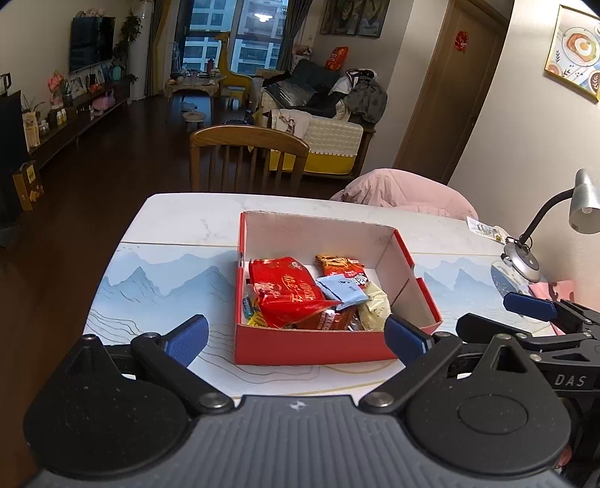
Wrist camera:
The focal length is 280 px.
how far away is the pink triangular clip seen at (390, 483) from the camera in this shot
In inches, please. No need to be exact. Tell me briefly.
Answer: I can't tell, because I don't see any pink triangular clip.
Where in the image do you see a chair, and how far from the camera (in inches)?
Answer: (250, 136), 39 in
